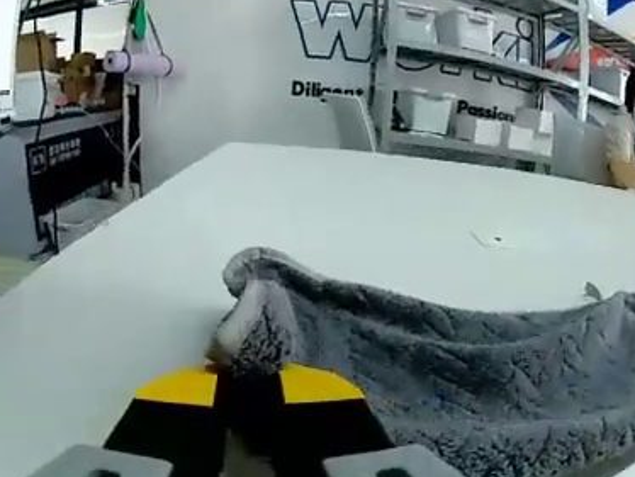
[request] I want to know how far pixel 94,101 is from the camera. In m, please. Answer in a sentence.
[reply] Seen from the camera, pixel 94,101 lies at a depth of 2.011 m.
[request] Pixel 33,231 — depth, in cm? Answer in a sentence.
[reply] In this image, the depth of pixel 33,231 is roughly 147.8 cm.
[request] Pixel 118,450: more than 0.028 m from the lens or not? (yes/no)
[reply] Yes.
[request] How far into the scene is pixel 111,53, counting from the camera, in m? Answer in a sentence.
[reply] Pixel 111,53 has a depth from the camera of 1.489 m.
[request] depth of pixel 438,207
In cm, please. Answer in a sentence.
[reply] From where the picture was taken, pixel 438,207 is about 52.7 cm away.
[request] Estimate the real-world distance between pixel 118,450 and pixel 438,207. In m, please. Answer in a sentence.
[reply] Between pixel 118,450 and pixel 438,207, the distance is 0.525 m.
